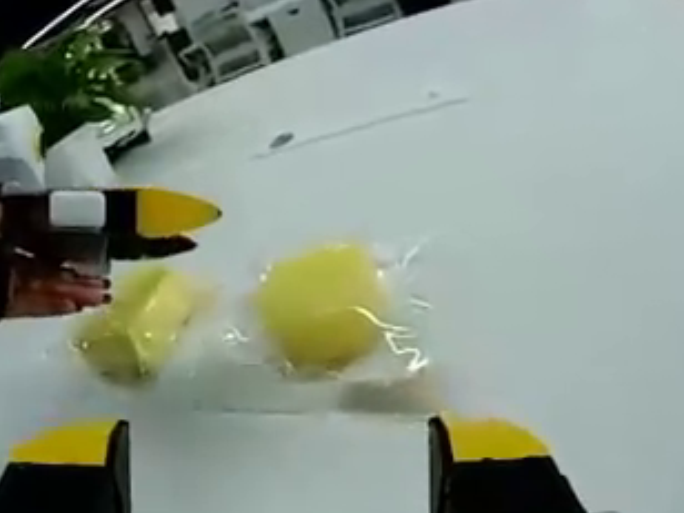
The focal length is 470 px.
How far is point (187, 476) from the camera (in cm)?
23.8
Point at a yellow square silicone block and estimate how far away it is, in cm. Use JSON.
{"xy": [129, 336], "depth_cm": 32.3}
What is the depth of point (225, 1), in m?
5.313
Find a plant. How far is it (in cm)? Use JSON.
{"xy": [69, 81], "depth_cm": 76.9}
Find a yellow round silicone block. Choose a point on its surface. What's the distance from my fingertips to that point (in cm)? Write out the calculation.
Where the fingertips would meet: at (317, 408), depth ≈ 12.8 cm
Yellow round silicone block: at (323, 303), depth ≈ 26.2 cm
Forward = object depth - fingertip depth = 26.2 - 12.8 = 13.4 cm
Right of the fingertips ≈ 1.4 cm
Down from the fingertips ≈ -0.7 cm
Total distance = sqrt(forward^2 + right^2 + down^2) = sqrt(13.4^2 + 1.4^2 + (-0.7)^2) = 13.5 cm
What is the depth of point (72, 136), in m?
0.800
